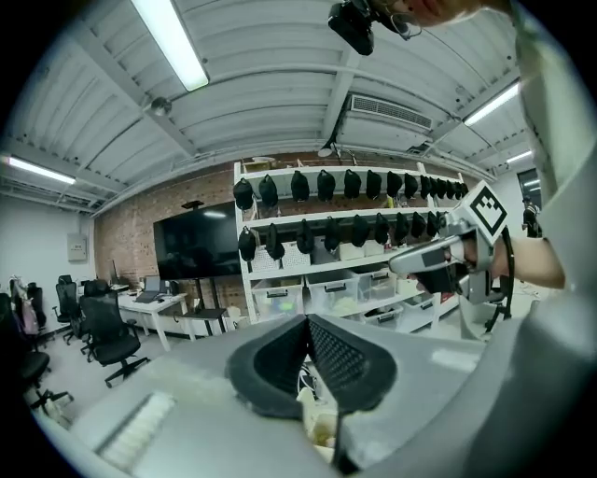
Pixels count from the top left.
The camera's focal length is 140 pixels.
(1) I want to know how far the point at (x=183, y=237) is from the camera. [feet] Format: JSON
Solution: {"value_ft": 4.1}
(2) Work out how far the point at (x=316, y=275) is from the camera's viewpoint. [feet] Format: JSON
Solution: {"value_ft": 4.4}
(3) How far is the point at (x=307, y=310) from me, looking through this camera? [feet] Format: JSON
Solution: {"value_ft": 3.9}
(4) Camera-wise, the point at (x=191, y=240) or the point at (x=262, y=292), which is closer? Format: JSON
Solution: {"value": "point at (x=262, y=292)"}
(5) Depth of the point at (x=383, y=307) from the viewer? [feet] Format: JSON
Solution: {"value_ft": 3.9}
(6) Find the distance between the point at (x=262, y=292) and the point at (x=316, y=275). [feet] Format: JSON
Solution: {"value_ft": 1.7}
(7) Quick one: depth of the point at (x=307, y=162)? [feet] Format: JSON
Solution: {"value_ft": 5.8}
